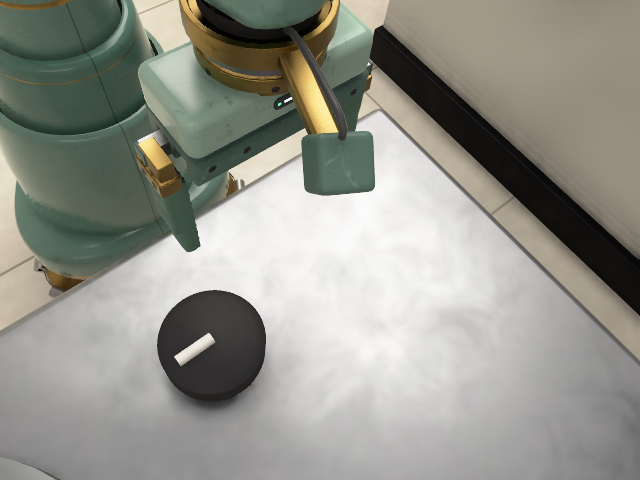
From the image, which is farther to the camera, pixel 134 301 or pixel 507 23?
pixel 507 23

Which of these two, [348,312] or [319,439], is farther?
[348,312]

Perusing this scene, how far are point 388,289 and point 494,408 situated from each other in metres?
0.14

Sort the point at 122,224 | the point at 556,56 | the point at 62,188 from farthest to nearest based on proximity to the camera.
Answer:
the point at 556,56, the point at 122,224, the point at 62,188

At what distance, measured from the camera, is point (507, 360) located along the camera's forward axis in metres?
0.51

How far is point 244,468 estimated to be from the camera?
447mm

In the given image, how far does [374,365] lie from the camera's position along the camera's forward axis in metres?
0.50

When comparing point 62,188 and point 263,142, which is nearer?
point 263,142

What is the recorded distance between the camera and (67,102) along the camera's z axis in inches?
33.37

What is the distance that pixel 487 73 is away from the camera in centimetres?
146.0

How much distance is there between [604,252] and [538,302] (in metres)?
1.03

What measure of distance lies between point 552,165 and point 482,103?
0.26m

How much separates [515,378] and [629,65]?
0.93 meters

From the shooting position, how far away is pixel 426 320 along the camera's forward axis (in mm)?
523

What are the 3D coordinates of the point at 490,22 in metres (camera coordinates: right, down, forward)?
(0.423, -0.539, 1.365)

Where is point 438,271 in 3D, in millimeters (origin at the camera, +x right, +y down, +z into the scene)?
(118, 31, 549)

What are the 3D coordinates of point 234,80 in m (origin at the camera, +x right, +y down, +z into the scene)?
(-0.038, -0.070, 0.243)

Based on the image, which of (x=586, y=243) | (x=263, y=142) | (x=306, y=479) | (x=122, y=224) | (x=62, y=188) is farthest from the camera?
(x=586, y=243)

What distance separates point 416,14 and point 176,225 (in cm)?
142.7

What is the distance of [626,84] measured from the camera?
46.21 inches

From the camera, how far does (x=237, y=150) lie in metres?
0.28

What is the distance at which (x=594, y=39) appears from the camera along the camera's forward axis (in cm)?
117.7

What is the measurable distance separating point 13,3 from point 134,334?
0.53 metres
